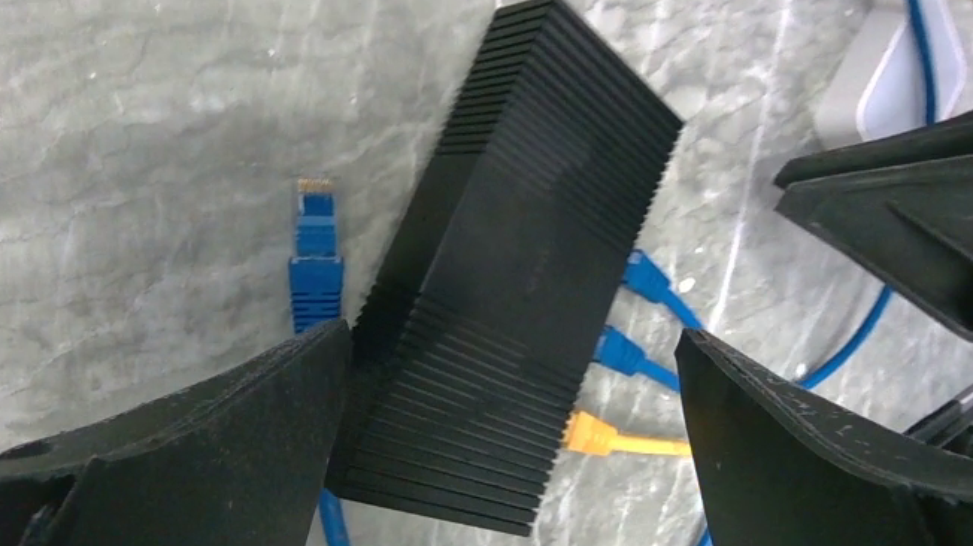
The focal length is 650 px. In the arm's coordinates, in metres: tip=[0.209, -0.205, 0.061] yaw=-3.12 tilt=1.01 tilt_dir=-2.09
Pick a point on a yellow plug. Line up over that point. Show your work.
Yellow plug: at (594, 439)
Spot straight below the gripper: (466, 328)
Error right in the image ≈ 0.057 m
Error up in the image ≈ -0.044 m
Image right, in the arm's axes = (cos(yaw), sin(yaw)) = (cos(-3.12), sin(-3.12)) = (-1.000, -0.022)
Image up, in the arm's axes = (-sin(yaw), cos(yaw)) = (0.022, -1.000)
Move = error right × image right + error up × image up = 0.057 × (-1.000, -0.022) + (-0.044) × (0.022, -1.000) = (-0.058, 0.043) m
Goal = tip + move = (0.209, -0.205) + (-0.058, 0.043) = (0.151, -0.162) m
Distance to move = √((-0.058)² + 0.043²) = 0.072 m
Lined up before moving (within 0.02 m)? 0.072 ≥ 0.02, so no
